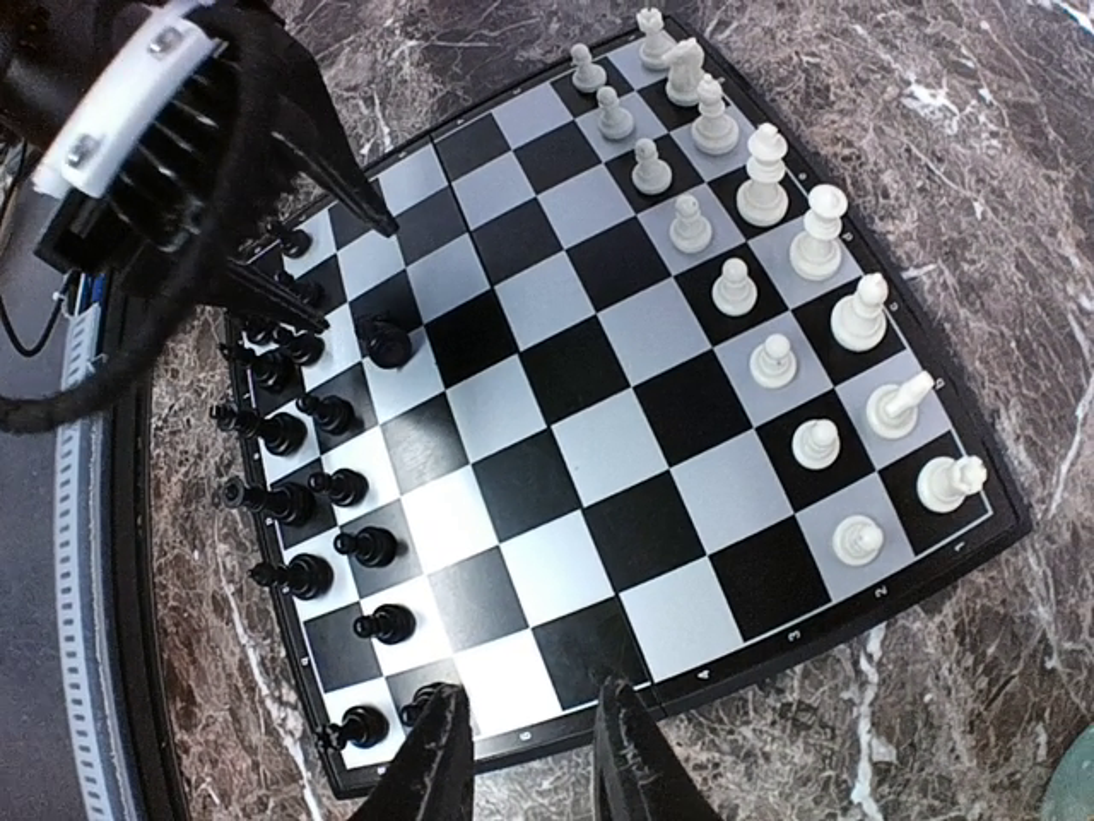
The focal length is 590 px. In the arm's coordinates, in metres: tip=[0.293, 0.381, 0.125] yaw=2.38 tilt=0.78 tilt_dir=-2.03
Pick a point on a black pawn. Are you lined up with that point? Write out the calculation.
Black pawn: at (394, 623)
Going straight down, the gripper lands at: (617, 648)
Offset right in the picture ≈ -0.081 m
Offset up in the picture ≈ 0.007 m
Picture right, in the arm's axes = (cos(yaw), sin(yaw)) = (cos(2.38), sin(2.38)) = (-0.724, 0.690)
Picture up, in the arm's axes = (-sin(yaw), cos(yaw)) = (-0.690, -0.724)
Move = offset right × picture right + offset up × picture up = -0.081 × (-0.724, 0.690) + 0.007 × (-0.690, -0.724) = (0.054, -0.061) m
Goal = tip + move = (0.293, 0.381) + (0.054, -0.061) = (0.347, 0.320) m
Length of the move = √(0.054² + (-0.061)²) = 0.081 m
Lined up (within 0.02 m)? 0.081 ≥ 0.02, so no
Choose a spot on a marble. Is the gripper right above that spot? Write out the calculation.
Marble: at (944, 110)
Going straight down, the gripper lands at: (617, 648)
Offset right in the picture ≈ 0.171 m
Offset up in the picture ≈ 0.216 m
Picture right, in the arm's axes = (cos(yaw), sin(yaw)) = (cos(2.38), sin(2.38)) = (-0.724, 0.690)
Picture up, in the arm's axes = (-sin(yaw), cos(yaw)) = (-0.690, -0.724)
Move = offset right × picture right + offset up × picture up = 0.171 × (-0.724, 0.690) + 0.216 × (-0.690, -0.724) = (-0.273, -0.038) m
Goal = tip + move = (0.293, 0.381) + (-0.273, -0.038) = (0.020, 0.343) m
Length of the move = √((-0.273)² + (-0.038)²) = 0.276 m
Lined up (within 0.02 m)? 0.276 ≥ 0.02, so no
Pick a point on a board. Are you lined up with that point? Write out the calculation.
Board: at (602, 508)
Going straight down, the gripper lands at: (617, 648)
Offset right in the picture ≈ -0.004 m
Offset up in the picture ≈ 0.047 m
Picture right, in the arm's axes = (cos(yaw), sin(yaw)) = (cos(2.38), sin(2.38)) = (-0.724, 0.690)
Picture up, in the arm's axes = (-sin(yaw), cos(yaw)) = (-0.690, -0.724)
Move = offset right × picture right + offset up × picture up = -0.004 × (-0.724, 0.690) + 0.047 × (-0.690, -0.724) = (-0.030, -0.037) m
Goal = tip + move = (0.293, 0.381) + (-0.030, -0.037) = (0.263, 0.344) m
Length of the move = √((-0.030)² + (-0.037)²) = 0.048 m
Lined up (within 0.02 m)? 0.048 ≥ 0.02, so no
